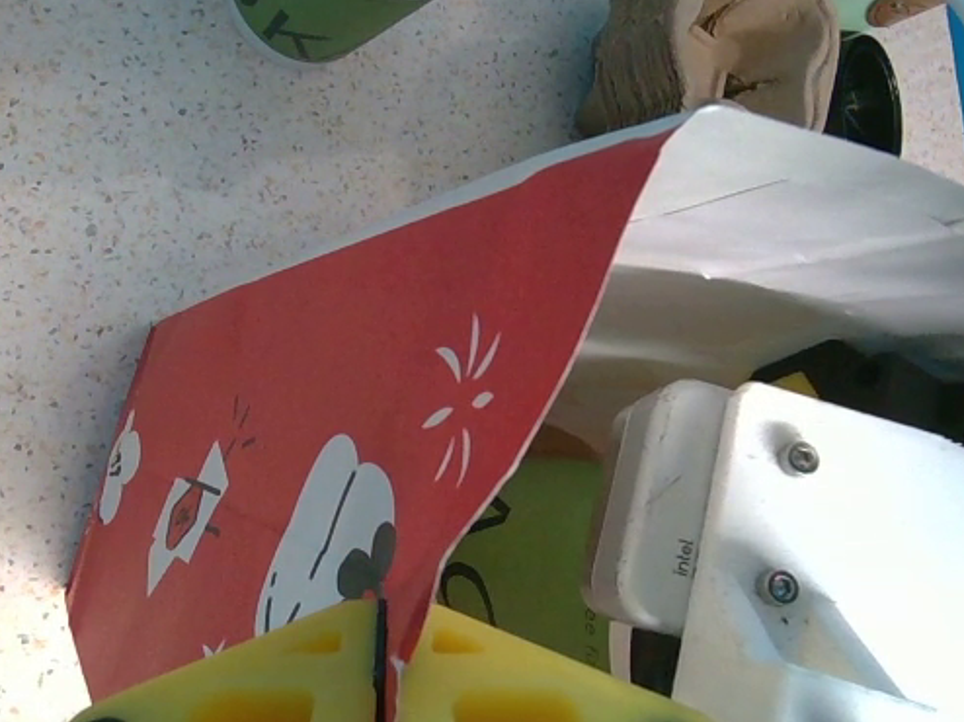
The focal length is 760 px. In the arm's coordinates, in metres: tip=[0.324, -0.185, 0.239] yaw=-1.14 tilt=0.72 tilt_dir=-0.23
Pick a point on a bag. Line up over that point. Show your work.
Bag: at (338, 422)
Going straight down, the gripper lands at: (298, 591)
Error right in the picture ≈ 0.002 m
Error up in the picture ≈ 0.026 m
Picture right, in the arm's axes = (cos(yaw), sin(yaw)) = (cos(-1.14), sin(-1.14)) = (0.418, -0.909)
Picture up, in the arm's axes = (-sin(yaw), cos(yaw)) = (0.909, 0.418)
Move = error right × picture right + error up × picture up = 0.002 × (0.418, -0.909) + 0.026 × (0.909, 0.418) = (0.024, 0.009) m
Goal = tip + move = (0.324, -0.185) + (0.024, 0.009) = (0.348, -0.176) m
Length of the move = √(0.024² + 0.009²) = 0.026 m
Lined up already (within 0.02 m)? 0.026 ≥ 0.02, so no
